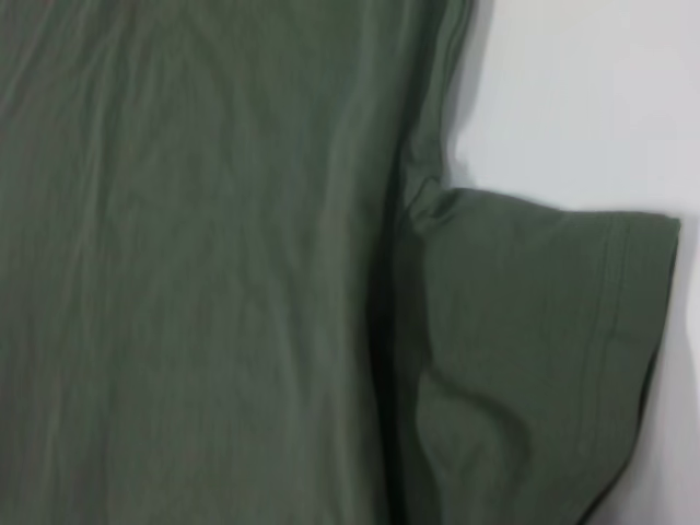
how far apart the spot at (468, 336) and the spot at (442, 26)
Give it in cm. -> The distance of the spot at (468, 336) from the spot at (442, 26) is about 12.8 centimetres.
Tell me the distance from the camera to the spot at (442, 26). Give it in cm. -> The distance between the camera and the spot at (442, 26) comes out to 27.0 centimetres.
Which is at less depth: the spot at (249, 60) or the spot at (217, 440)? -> Checking the spot at (249, 60) against the spot at (217, 440), the one with less depth is the spot at (217, 440).
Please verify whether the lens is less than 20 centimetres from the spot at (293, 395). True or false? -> False
